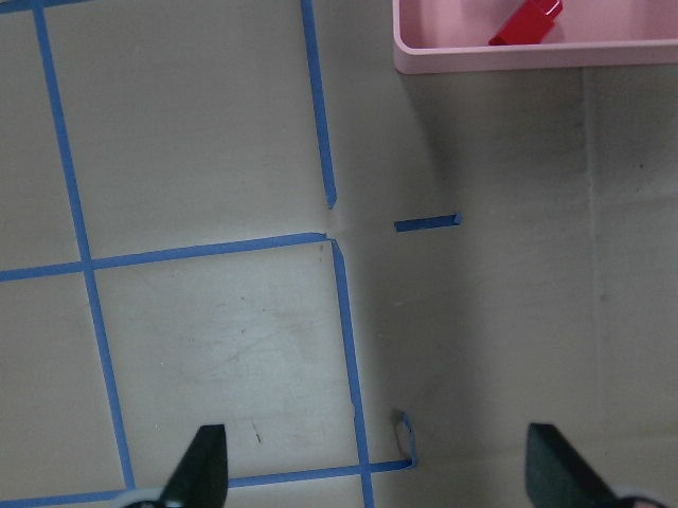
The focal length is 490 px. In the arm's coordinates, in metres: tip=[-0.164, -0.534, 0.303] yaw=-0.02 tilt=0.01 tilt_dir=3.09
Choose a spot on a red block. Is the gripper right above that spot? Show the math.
Red block: pixel (524, 20)
Where the gripper would land: (361, 279)
Gap right in the picture ≈ 0.138 m
Gap up in the picture ≈ 0.219 m
Picture right, in the arm's axes = (cos(yaw), sin(yaw)) = (cos(-0.02), sin(-0.02)) = (1.000, -0.020)
Picture up, in the arm's axes = (-sin(yaw), cos(yaw)) = (0.020, 1.000)
Move = gap right * picture right + gap up * picture up = 0.138 * (1.000, -0.020) + 0.219 * (0.020, 1.000) = (0.142, 0.216) m
Target = tip + move = (-0.164, -0.534) + (0.142, 0.216) = (-0.022, -0.318) m
Length of the move = sqrt(0.142^2 + 0.216^2) = 0.258 m
Lined up (within 0.02 m)? 0.258 >= 0.02, so no
